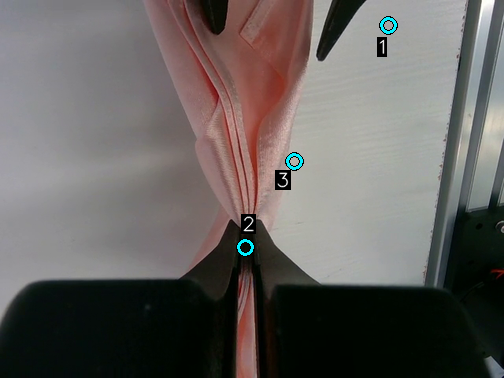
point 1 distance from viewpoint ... 19.9 centimeters
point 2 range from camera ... 12.5 centimeters
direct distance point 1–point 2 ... 17.5 centimeters
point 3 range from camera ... 23.0 centimeters
